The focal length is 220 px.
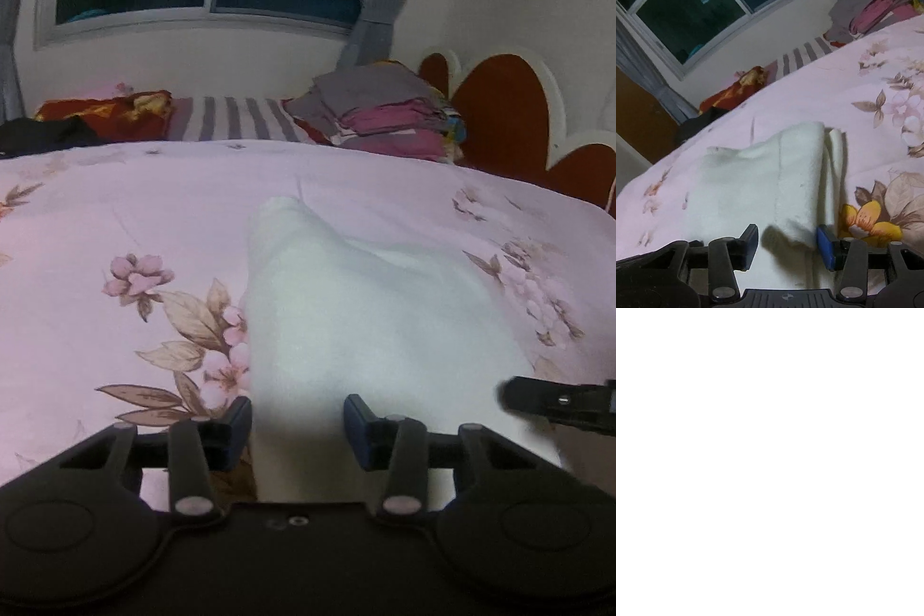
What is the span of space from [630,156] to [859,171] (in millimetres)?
2907

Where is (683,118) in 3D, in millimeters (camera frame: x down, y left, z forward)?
(-353, 826, 1950)

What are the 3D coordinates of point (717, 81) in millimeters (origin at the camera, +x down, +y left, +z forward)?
(-673, 491, 1877)

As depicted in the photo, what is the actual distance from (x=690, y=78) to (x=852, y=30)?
147.0cm

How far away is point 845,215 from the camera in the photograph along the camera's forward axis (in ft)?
0.564

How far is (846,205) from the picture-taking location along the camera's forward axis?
17.8 centimetres

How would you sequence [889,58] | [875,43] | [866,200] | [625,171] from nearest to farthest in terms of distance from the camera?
[866,200], [889,58], [875,43], [625,171]

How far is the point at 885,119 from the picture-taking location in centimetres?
21.6

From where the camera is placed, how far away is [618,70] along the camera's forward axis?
5.608 ft

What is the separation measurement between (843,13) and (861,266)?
147.0 cm

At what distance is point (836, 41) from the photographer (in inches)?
47.83

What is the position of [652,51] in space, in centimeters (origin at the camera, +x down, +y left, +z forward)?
(-100.1, 112.7, 167.8)

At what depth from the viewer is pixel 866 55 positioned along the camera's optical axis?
324mm

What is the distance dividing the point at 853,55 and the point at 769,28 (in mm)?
1505

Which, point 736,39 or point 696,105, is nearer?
point 736,39

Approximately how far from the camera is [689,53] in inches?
70.07

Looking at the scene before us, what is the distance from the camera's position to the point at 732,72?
1831mm

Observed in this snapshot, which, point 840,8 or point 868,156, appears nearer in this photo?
point 868,156

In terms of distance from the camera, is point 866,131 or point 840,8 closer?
point 866,131

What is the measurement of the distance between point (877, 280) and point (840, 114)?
0.680ft

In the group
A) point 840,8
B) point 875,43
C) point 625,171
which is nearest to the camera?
point 875,43

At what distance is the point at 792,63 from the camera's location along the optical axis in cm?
140.7

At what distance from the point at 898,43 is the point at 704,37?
1824 mm
